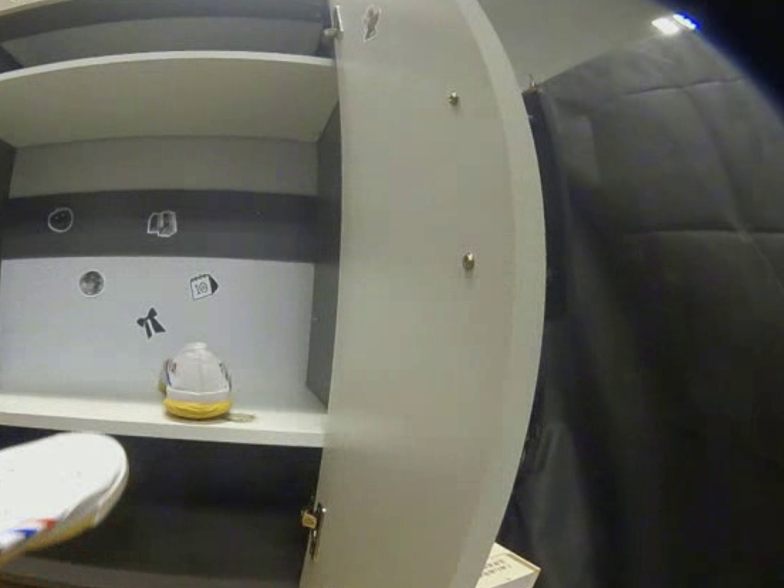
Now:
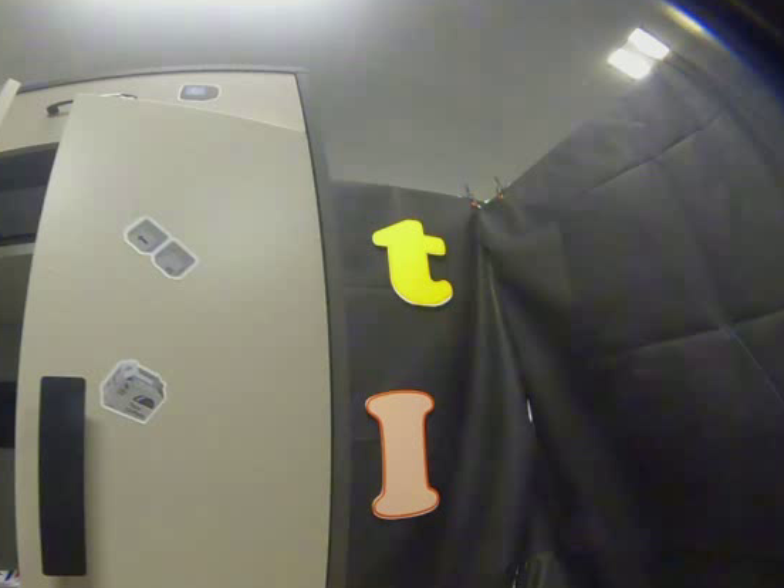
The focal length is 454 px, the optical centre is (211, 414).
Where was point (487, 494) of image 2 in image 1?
hidden
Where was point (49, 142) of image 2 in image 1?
out of view
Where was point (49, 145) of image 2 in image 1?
out of view
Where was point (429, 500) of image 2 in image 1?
hidden
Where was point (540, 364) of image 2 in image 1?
[563, 237]
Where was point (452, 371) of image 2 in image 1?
hidden
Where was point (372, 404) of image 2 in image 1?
hidden
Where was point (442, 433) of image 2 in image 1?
hidden
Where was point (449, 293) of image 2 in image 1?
hidden
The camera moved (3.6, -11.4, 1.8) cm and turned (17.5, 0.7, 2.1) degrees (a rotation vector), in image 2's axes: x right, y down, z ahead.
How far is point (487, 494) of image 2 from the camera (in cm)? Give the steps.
Match in image 1: hidden, so can't triangulate
Depth ≈ 93.1 cm
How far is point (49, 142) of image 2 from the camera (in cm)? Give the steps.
Match in image 1: out of view, so can't triangulate
Depth ≈ 42.8 cm
